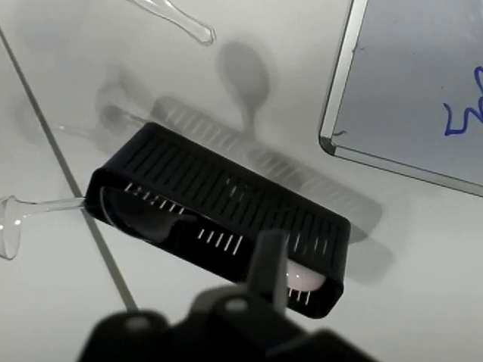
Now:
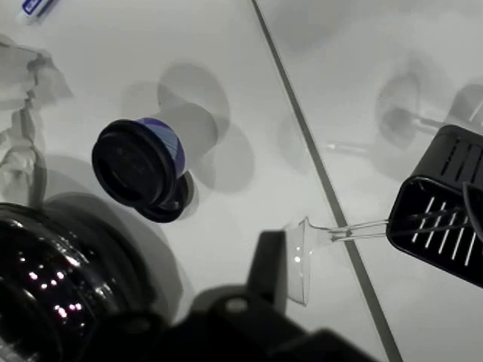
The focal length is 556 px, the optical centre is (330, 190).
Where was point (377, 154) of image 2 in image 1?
[98, 138]
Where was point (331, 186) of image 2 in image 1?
[64, 159]
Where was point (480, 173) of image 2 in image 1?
[159, 164]
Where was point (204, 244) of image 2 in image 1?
out of view
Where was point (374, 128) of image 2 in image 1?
[95, 118]
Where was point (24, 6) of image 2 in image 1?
out of view
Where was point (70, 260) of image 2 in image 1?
out of view
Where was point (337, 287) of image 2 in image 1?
[74, 237]
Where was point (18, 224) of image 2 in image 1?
out of view
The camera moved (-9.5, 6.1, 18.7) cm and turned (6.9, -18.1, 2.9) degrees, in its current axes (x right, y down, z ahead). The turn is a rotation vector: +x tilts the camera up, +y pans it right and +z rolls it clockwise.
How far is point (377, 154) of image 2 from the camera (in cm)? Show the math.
Match in image 1: (98, 138)
Lens distortion: small
With the camera's turn undone = (98, 138) rotated by (-6.9, 18.1, -2.9) degrees = (286, 214)
Shift in x = 286 − 377 = -91 px
Pixels from centre = 286 − 330 = -44 px
Depth = (focal length × move right − pixels from centre × move ahead) / shift = (556 × (-9.5) − (-44) × 18.7) / (-91) = (-5282 − (-822.8)) / (-91) = -4459.2 / (-91) = 49.0 cm
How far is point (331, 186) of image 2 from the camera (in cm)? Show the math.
Match in image 1: (64, 159)
Lens distortion: small
With the camera's turn undone = (64, 159) rotated by (-6.9, 18.1, -2.9) degrees = (257, 234)
Shift in x = 257 − 331 = -74 px
Pixels from centre = 257 − 330 = -73 px
Depth = (focal length × move right − pixels from centre × move ahead) / shift = (556 × (-9.5) − (-73) × 18.7) / (-74) = (-5282 − (-1365.1)) / (-74) = -3916.9 / (-74) = 52.9 cm
